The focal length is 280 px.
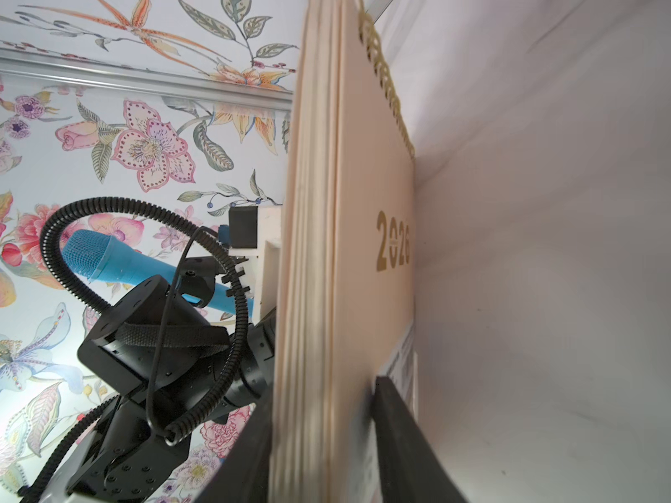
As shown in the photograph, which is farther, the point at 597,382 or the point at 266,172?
the point at 266,172

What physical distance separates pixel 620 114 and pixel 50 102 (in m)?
0.766

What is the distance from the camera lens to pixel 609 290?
0.101 m

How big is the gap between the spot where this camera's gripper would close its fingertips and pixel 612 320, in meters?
0.101

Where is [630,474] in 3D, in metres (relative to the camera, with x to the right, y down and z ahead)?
(0.096, 0.068, 0.099)

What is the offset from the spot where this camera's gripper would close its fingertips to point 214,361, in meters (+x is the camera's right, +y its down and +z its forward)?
(-0.092, 0.033, 0.122)

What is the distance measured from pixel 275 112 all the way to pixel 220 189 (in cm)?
20.2

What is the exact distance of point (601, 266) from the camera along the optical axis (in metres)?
0.103

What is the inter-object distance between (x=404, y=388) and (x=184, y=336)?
153 mm

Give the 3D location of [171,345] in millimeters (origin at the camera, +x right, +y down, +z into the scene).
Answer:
(-114, 61, 193)

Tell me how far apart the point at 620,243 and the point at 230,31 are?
473 millimetres

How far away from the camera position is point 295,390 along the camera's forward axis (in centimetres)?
6.8

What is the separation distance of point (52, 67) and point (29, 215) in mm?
255

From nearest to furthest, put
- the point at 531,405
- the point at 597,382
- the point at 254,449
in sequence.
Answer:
1. the point at 254,449
2. the point at 597,382
3. the point at 531,405

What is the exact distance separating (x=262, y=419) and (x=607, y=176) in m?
0.135

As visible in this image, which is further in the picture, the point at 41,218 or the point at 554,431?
the point at 41,218

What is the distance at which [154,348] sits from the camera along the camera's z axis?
0.612 ft

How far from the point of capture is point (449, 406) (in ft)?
0.579

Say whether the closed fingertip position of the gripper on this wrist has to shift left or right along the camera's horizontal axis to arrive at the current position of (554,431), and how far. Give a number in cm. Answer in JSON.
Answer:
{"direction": "right", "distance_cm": 9.1}

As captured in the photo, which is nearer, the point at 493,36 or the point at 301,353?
the point at 301,353

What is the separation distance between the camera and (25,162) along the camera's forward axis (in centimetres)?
49.3

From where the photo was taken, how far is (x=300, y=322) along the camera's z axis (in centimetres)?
6.9

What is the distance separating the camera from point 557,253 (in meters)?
0.117

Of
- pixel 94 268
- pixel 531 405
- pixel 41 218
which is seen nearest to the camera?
pixel 531 405

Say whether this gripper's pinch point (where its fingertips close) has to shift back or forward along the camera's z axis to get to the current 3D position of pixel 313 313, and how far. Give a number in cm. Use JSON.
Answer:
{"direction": "back", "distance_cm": 2.9}

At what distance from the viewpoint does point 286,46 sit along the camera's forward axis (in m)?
0.416

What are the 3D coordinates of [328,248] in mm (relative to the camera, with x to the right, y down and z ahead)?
(-2, -1, 69)
